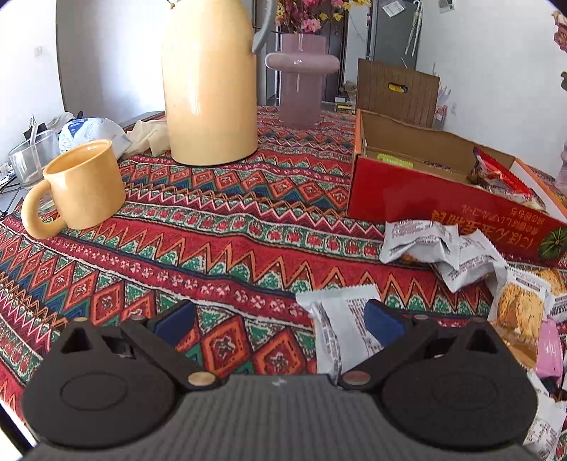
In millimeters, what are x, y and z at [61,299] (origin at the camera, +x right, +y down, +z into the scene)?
(-191, 55, 168)

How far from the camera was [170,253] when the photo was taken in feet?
0.724

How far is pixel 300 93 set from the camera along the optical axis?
1.536ft

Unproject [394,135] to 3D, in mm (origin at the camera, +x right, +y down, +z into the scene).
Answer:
(193, -172, 396)

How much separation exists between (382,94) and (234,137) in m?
0.998

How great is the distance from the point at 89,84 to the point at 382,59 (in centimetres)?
372.2

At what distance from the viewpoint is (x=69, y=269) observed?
0.195 m

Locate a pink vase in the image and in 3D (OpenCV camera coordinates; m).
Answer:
[301,78], at (0.042, -0.306, 0.447)

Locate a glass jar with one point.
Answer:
(32,161)

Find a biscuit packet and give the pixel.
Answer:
[519, 312]

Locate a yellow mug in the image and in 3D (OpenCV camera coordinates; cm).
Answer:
(82,184), at (-20.7, -5.4, 21.7)

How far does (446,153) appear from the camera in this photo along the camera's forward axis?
0.382 metres

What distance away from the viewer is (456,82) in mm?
1392

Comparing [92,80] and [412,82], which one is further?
[92,80]

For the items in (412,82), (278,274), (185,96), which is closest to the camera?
(278,274)

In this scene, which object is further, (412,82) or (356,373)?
(412,82)

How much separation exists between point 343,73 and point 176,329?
458.2 cm

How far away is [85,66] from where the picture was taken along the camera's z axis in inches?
88.38

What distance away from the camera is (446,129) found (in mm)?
1612

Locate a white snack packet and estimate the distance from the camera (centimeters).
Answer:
(340, 319), 17.1 centimeters

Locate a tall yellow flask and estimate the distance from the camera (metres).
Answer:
(209, 82), 0.285 metres

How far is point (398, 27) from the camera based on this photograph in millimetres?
1994

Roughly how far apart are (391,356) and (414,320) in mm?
34
